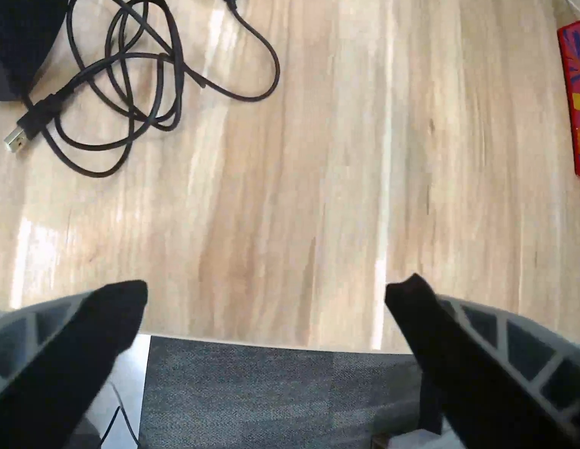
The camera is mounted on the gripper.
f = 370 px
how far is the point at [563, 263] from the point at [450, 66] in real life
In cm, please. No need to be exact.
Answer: approximately 29 centimetres
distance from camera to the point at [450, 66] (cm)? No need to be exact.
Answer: approximately 36 centimetres
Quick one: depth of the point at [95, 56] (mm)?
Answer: approximately 217 millimetres
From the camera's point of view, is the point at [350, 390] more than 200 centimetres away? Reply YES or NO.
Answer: NO
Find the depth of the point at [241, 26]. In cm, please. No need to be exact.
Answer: approximately 26 centimetres
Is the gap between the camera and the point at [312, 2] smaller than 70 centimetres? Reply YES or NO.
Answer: YES
